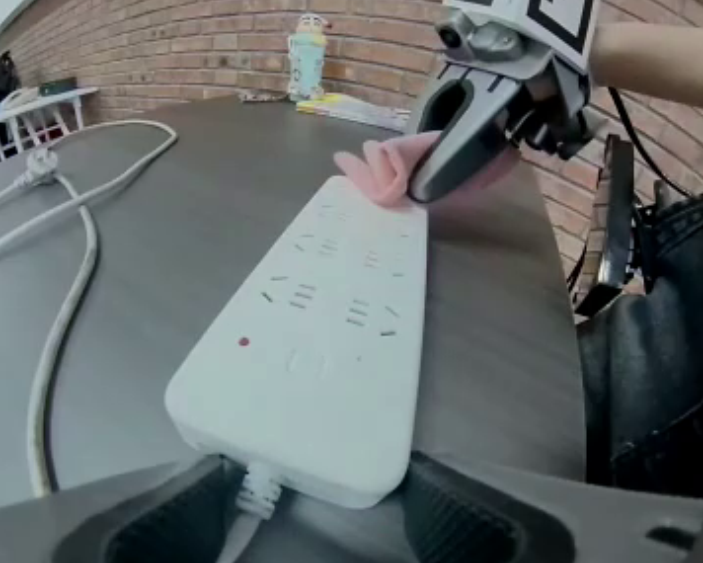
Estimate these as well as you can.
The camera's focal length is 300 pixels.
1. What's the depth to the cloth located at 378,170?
About 20.5 cm
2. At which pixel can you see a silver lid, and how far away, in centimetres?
Not in this picture
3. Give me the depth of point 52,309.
About 12.7 cm
